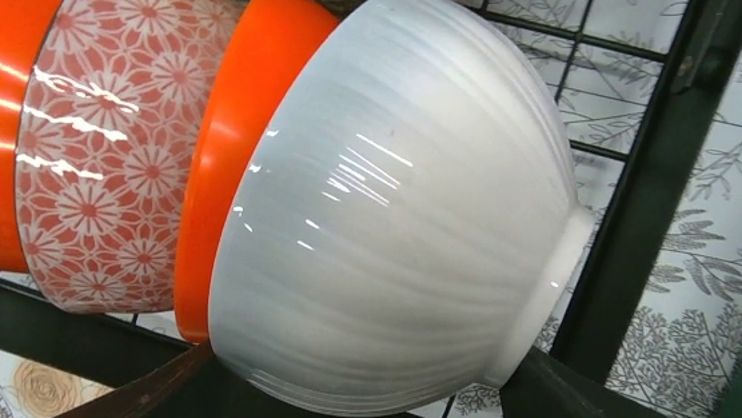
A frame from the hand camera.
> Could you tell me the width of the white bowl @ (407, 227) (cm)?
7.0 centimeters
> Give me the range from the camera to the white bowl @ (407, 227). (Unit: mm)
101 millimeters
